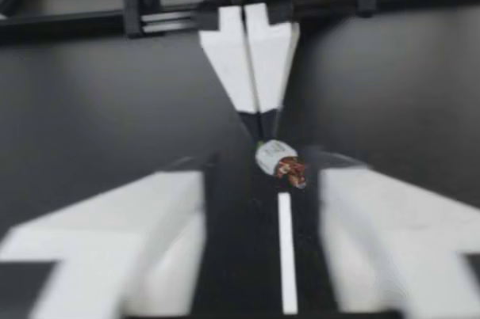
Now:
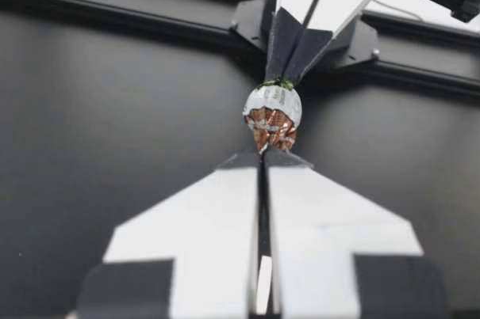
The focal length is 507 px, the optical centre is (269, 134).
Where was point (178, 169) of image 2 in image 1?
[195, 141]
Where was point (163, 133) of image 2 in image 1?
[172, 113]
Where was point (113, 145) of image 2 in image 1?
[133, 136]
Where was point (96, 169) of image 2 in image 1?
[124, 161]
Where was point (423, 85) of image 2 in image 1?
[399, 0]
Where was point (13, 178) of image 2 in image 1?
[58, 187]
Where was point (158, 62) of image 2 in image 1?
[151, 52]
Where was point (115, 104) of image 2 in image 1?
[124, 100]
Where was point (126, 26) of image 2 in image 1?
[113, 27]
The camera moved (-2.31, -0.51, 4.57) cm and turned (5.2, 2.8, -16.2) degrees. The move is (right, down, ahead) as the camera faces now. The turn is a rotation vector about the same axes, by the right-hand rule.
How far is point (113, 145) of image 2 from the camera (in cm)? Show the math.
Match in image 1: (133, 136)
Lens distortion: small
Without the rotation = (133, 136) rotated by (-5.2, -2.8, 16.2) degrees = (105, 140)
Disparity in x = 105 - 113 = -8 px, too small to triangulate
Estimated depth ~ 47.3 cm
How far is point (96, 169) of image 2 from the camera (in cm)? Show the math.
Match in image 1: (124, 161)
Lens distortion: small
Without the rotation = (124, 161) rotated by (-5.2, -2.8, 16.2) degrees = (88, 162)
Disparity in x = 88 - 96 = -8 px, too small to triangulate
Estimated depth ~ 44.4 cm
